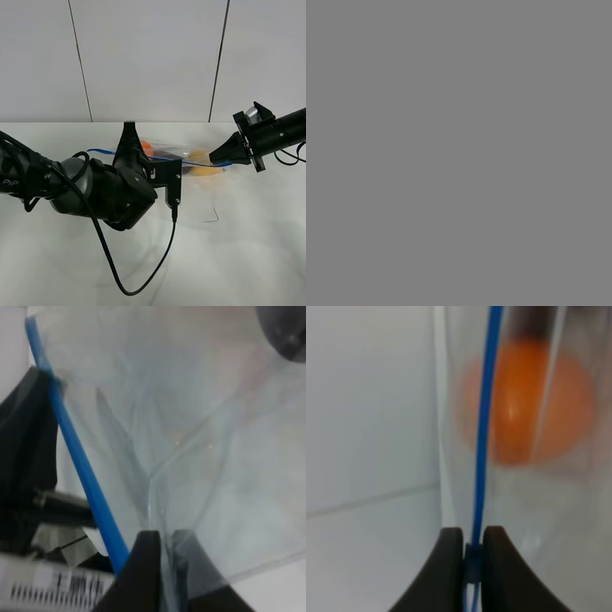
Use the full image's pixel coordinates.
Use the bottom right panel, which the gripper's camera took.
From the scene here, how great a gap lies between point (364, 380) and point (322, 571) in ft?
0.847

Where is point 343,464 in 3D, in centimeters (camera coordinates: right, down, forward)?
(-12.7, 0.6, 42.9)

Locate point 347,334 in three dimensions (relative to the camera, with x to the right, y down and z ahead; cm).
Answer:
(-10.8, -12.0, 37.9)

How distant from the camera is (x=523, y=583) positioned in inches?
3.45

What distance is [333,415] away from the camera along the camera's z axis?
40.6 centimetres

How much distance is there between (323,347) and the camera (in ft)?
1.240

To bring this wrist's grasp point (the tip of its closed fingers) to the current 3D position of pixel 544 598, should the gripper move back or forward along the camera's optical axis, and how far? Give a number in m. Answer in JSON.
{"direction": "back", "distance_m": 0.042}

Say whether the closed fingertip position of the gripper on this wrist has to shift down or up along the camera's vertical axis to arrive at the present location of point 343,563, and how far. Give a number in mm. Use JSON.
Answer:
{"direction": "down", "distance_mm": 104}

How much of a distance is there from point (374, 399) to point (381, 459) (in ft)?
0.229

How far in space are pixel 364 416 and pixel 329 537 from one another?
173 mm

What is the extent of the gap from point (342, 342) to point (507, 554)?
33.6 centimetres

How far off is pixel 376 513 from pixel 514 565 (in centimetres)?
41.5

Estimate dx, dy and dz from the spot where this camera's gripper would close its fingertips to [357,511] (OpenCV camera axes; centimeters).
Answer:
(-13.1, 3.5, 36.1)

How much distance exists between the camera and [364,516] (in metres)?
0.488

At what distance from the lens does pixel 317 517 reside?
473 mm

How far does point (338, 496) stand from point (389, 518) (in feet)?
0.262

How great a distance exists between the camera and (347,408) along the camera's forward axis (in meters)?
0.406

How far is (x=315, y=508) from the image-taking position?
0.441 m

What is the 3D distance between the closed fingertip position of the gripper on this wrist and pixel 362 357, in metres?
0.315

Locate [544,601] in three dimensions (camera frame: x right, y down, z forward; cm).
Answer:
(1.8, 3.0, 8.1)

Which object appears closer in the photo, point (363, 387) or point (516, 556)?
point (516, 556)

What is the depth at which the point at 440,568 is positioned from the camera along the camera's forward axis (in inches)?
3.73

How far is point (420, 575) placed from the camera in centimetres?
9.2

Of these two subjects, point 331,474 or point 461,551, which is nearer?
point 461,551

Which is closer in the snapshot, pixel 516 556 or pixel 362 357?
pixel 516 556
